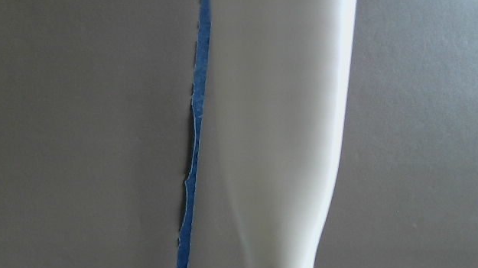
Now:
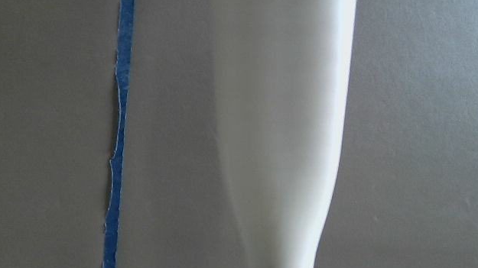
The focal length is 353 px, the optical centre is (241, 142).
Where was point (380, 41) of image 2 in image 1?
[420, 68]
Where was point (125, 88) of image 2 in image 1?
[200, 117]
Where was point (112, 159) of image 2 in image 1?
[186, 180]
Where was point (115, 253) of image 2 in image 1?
[187, 264]
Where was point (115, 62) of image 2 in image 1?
[192, 94]
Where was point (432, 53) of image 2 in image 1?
[464, 77]
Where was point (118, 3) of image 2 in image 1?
[196, 42]
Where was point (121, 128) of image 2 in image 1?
[195, 152]
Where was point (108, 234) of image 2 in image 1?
[182, 247]
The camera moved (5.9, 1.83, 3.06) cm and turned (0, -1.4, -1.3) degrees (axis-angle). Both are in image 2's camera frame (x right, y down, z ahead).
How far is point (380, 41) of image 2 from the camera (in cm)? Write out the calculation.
In image 1: (420, 68)
Lens distortion: small
Without the rotation = (420, 68) rotated by (0, 1.4, 1.3) degrees = (433, 71)
Parallax in x = 433 - 380 = 53 px
Pixels from centre = 433 - 241 = 192 px
Depth = (focal length * move right - pixels from centre * move ahead) / parallax = (353 * 5.9 - 192 * 3.06) / 53 = (2082.7 - 587.52) / 53 = 1495.18 / 53 = 28.2 cm
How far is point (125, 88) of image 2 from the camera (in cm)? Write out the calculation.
In image 1: (200, 117)
Lens distortion: small
Without the rotation = (200, 117) rotated by (0, 1.4, 1.3) degrees = (209, 116)
Parallax in x = 209 - 125 = 84 px
Pixels from centre = 209 - 241 = -32 px
Depth = (focal length * move right - pixels from centre * move ahead) / parallax = (353 * 5.9 - (-32) * 3.06) / 84 = (2082.7 - (-97.92)) / 84 = 2180.62 / 84 = 26.0 cm
